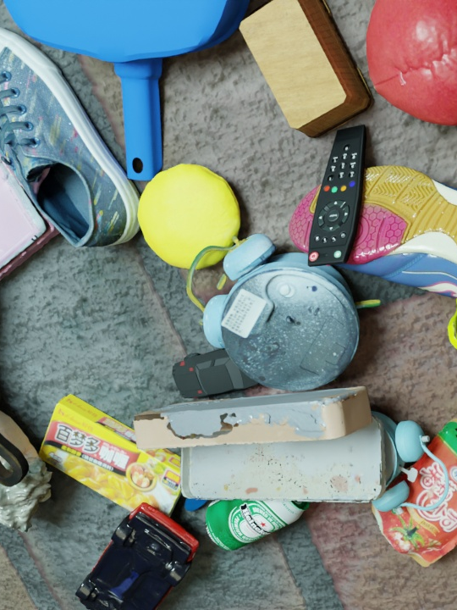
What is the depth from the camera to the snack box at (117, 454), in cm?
79.5
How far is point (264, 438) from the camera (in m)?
0.630
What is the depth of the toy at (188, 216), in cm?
68.1
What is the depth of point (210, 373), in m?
0.707
